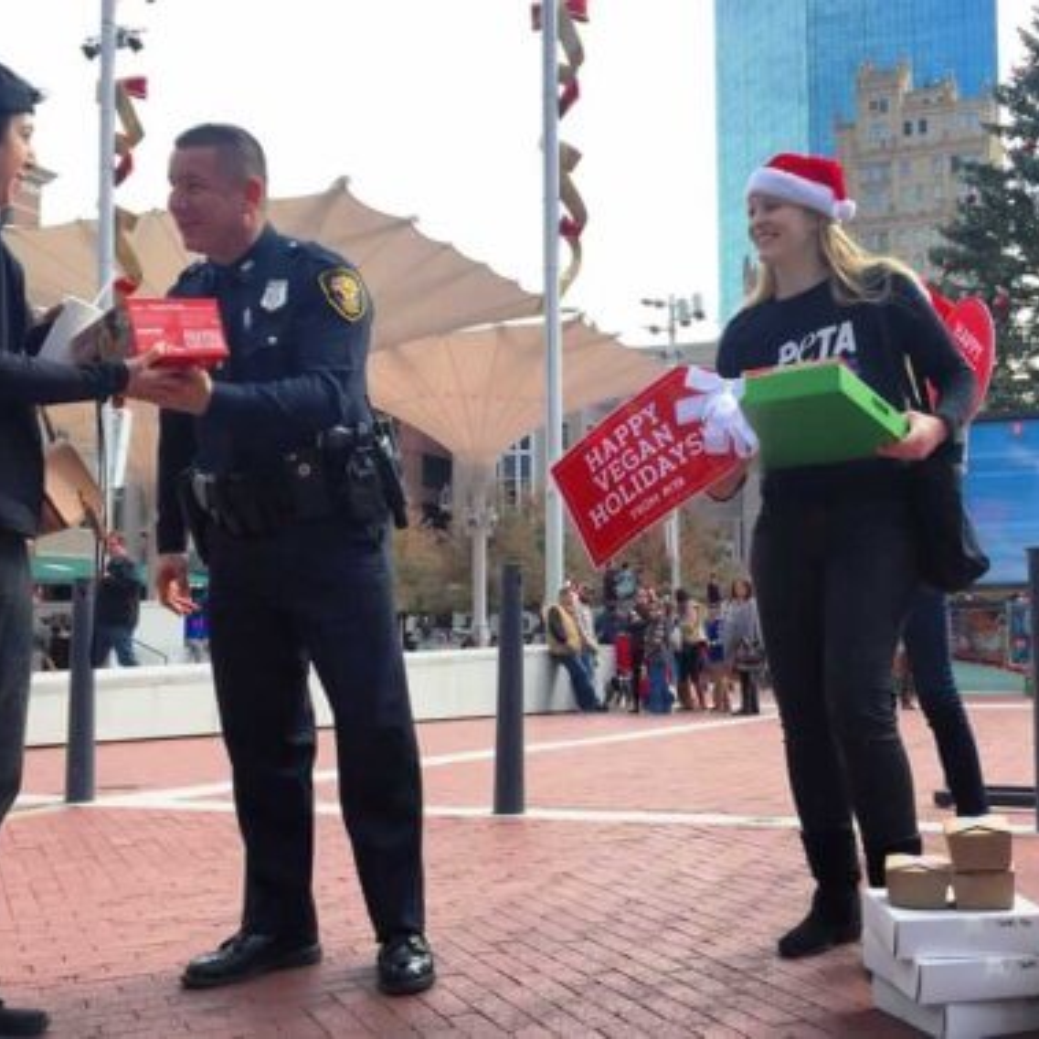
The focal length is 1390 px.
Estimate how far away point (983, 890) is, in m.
3.051
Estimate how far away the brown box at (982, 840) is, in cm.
306.2
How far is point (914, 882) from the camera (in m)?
3.078
